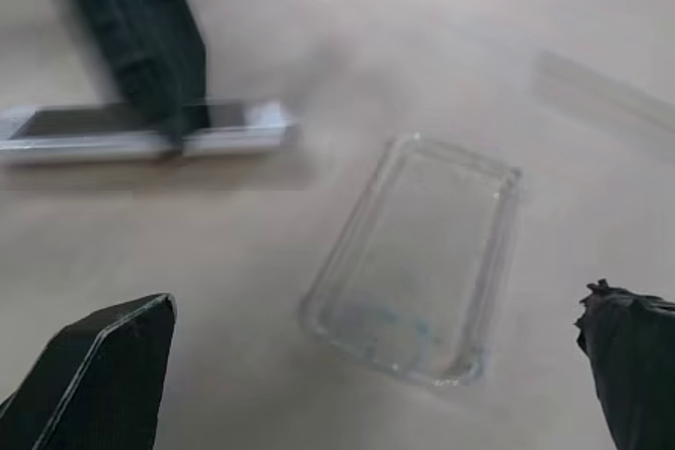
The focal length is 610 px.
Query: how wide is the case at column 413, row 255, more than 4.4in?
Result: nope
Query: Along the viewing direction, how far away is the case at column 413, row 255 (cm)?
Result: I'd estimate 23.6cm.
